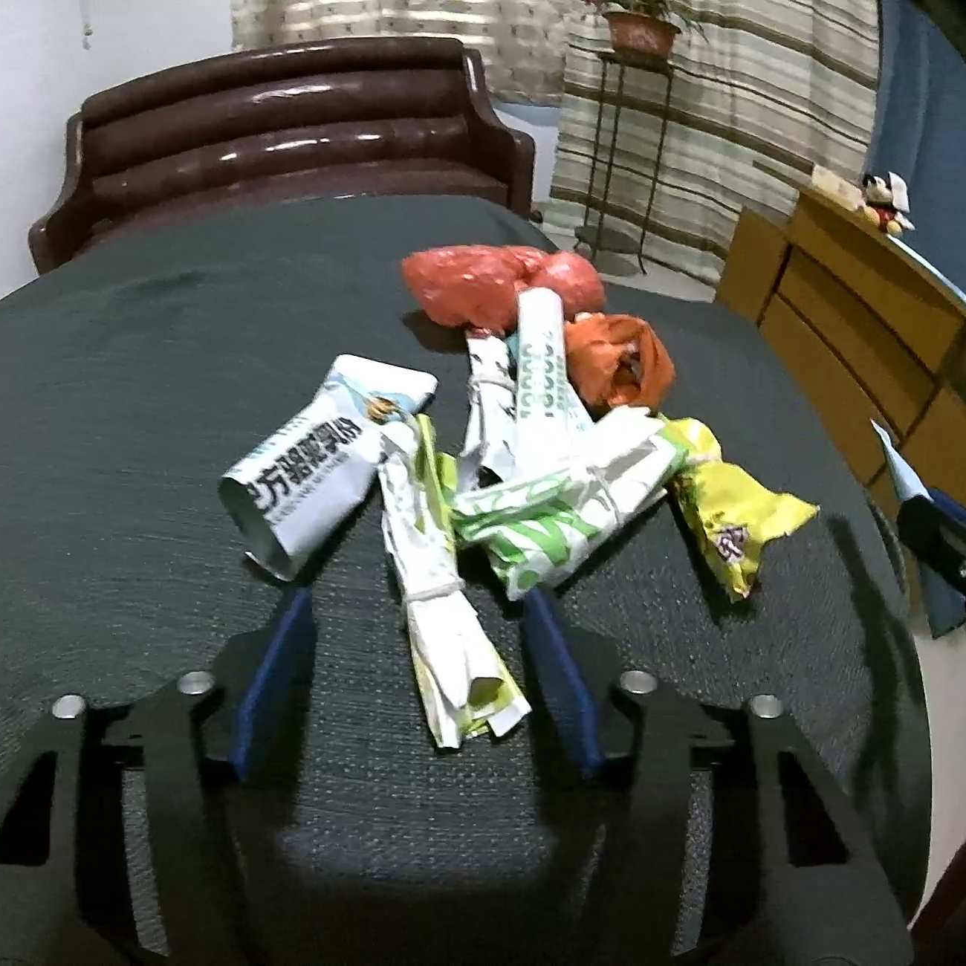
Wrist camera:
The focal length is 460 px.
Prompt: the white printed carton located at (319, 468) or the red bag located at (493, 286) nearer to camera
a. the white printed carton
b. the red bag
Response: a.

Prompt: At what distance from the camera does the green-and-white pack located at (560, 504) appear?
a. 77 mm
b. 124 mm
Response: b.

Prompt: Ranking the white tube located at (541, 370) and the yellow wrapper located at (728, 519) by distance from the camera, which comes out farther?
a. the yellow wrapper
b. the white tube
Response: b.

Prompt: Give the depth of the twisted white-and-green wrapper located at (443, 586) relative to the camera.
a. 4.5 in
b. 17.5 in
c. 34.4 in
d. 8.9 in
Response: a.

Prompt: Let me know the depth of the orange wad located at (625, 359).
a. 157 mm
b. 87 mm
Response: a.

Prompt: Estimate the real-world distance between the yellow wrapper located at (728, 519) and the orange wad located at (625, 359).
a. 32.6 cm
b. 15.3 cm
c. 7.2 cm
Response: c.

